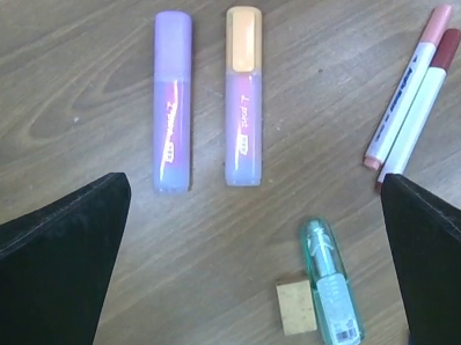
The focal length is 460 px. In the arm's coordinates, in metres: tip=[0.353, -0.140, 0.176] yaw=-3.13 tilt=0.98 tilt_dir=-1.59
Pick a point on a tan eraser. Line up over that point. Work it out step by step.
Tan eraser: at (294, 294)
Where the gripper would land: (254, 180)
Offset right in the image ≈ 0.025 m
Offset up in the image ≈ -0.072 m
Image right, in the arm's axes = (cos(yaw), sin(yaw)) = (cos(-3.13), sin(-3.13)) = (-1.000, -0.012)
Image up, in the arm's axes = (-sin(yaw), cos(yaw)) = (0.012, -1.000)
Move = offset right * image right + offset up * image up = 0.025 * (-1.000, -0.012) + (-0.072) * (0.012, -1.000) = (-0.026, 0.072) m
Target = tip + move = (0.353, -0.140) + (-0.026, 0.072) = (0.327, -0.068) m
Length of the move = sqrt((-0.026)^2 + 0.072^2) = 0.077 m
Lined up already (within 0.02 m)? 0.077 >= 0.02, so no
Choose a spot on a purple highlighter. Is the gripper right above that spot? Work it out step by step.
Purple highlighter: at (173, 26)
Where the gripper would land: (254, 180)
Offset right in the image ≈ -0.053 m
Offset up in the image ≈ 0.099 m
Image right, in the arm's axes = (cos(yaw), sin(yaw)) = (cos(-3.13), sin(-3.13)) = (-1.000, -0.012)
Image up, in the arm's axes = (-sin(yaw), cos(yaw)) = (0.012, -1.000)
Move = offset right * image right + offset up * image up = -0.053 * (-1.000, -0.012) + 0.099 * (0.012, -1.000) = (0.054, -0.098) m
Target = tip + move = (0.353, -0.140) + (0.054, -0.098) = (0.407, -0.238) m
Length of the move = sqrt(0.054^2 + (-0.098)^2) = 0.112 m
Lined up (within 0.02 m)? 0.112 >= 0.02, so no
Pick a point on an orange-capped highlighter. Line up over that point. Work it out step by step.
Orange-capped highlighter: at (242, 17)
Where the gripper would land: (254, 180)
Offset right in the image ≈ -0.008 m
Offset up in the image ≈ 0.105 m
Image right, in the arm's axes = (cos(yaw), sin(yaw)) = (cos(-3.13), sin(-3.13)) = (-1.000, -0.012)
Image up, in the arm's axes = (-sin(yaw), cos(yaw)) = (0.012, -1.000)
Move = offset right * image right + offset up * image up = -0.008 * (-1.000, -0.012) + 0.105 * (0.012, -1.000) = (0.009, -0.105) m
Target = tip + move = (0.353, -0.140) + (0.009, -0.105) = (0.362, -0.245) m
Length of the move = sqrt(0.009^2 + (-0.105)^2) = 0.105 m
Lined up already (within 0.02 m)? 0.105 >= 0.02, so no
